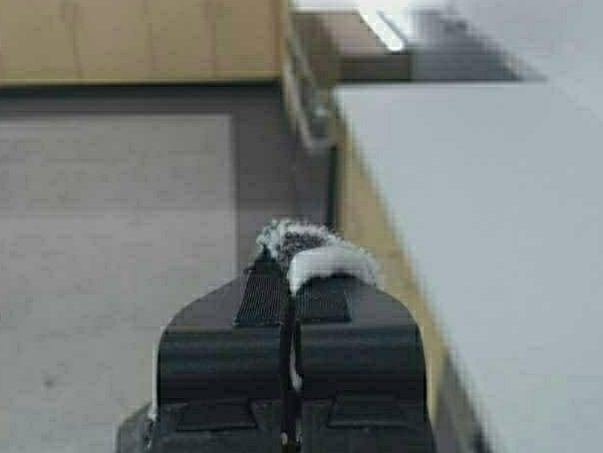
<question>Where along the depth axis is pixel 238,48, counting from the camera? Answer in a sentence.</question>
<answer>From the lens, pixel 238,48 is about 327 centimetres away.</answer>
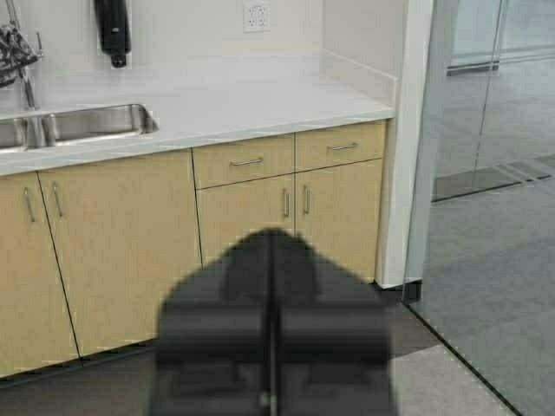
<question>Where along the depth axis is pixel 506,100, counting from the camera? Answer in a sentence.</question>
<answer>From the lens, pixel 506,100 is about 162 centimetres away.</answer>
